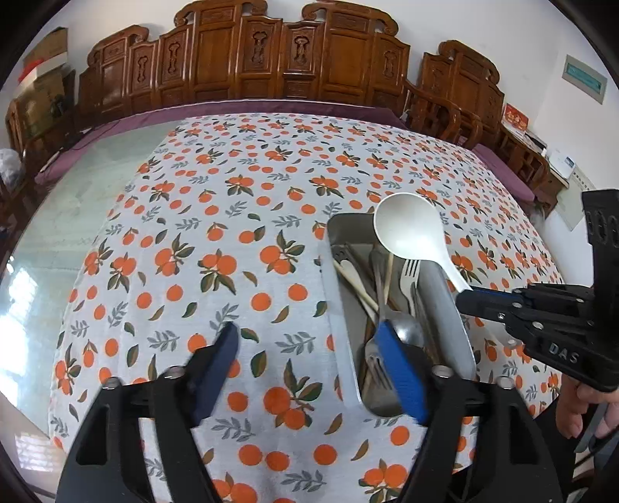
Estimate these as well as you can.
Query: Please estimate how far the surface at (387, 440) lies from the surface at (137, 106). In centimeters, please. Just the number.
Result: 171.7
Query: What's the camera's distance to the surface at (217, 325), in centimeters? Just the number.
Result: 22.3
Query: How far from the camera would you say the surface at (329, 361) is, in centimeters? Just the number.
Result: 21.5
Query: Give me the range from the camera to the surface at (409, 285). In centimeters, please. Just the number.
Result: 26.9
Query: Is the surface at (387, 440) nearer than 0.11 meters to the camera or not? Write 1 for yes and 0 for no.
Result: 0
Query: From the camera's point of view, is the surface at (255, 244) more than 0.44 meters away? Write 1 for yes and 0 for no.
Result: 0
